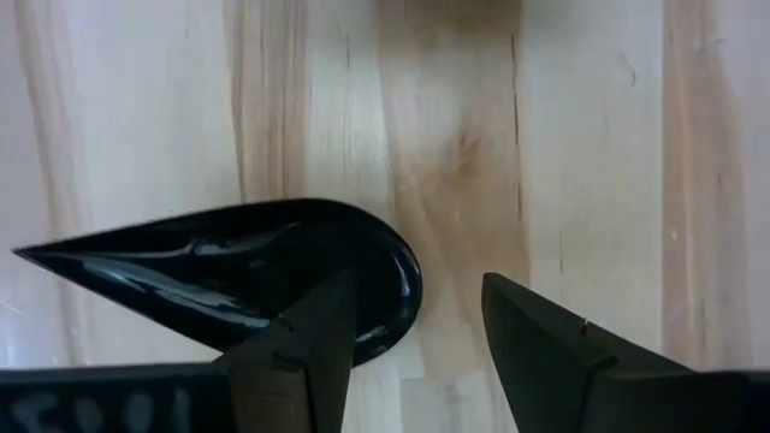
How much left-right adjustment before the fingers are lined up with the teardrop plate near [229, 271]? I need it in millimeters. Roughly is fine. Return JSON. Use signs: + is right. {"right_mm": -53}
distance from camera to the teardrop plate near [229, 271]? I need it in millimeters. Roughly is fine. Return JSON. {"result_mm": 104}
